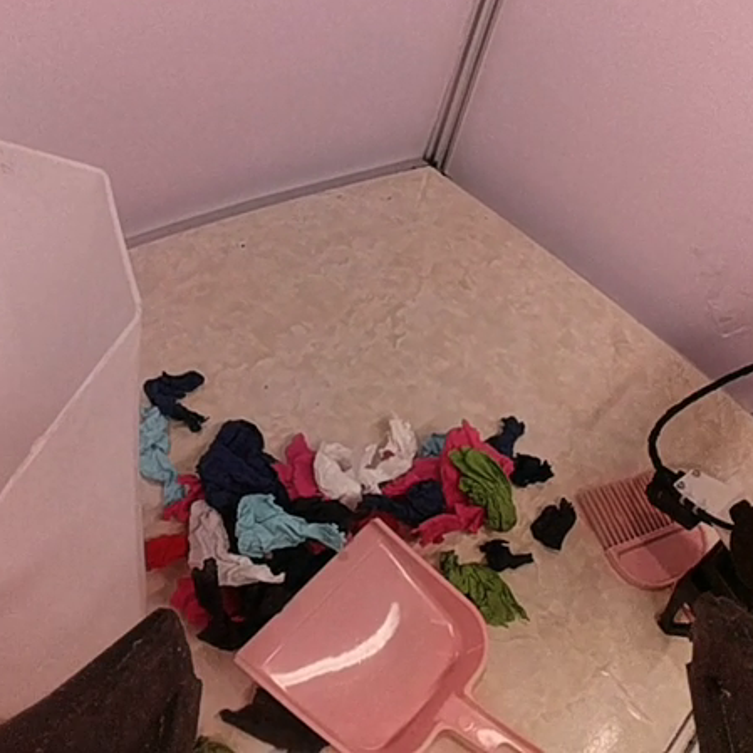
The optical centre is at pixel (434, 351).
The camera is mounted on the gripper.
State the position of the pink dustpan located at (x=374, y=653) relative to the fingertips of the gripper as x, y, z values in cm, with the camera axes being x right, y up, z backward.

[-4.1, -15.2, -26.9]

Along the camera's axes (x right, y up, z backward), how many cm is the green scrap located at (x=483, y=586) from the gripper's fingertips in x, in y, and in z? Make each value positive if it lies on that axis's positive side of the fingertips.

[3.6, -12.7, -33.1]

